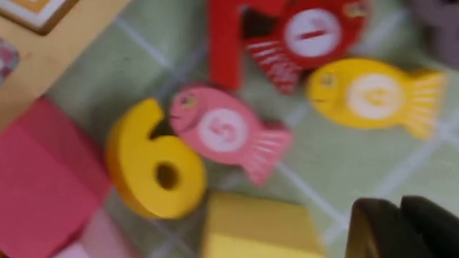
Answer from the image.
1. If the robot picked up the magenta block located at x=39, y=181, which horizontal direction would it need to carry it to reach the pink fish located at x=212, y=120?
Right.
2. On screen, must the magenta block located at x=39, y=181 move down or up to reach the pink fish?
Up.
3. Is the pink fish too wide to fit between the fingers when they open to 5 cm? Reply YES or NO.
NO.
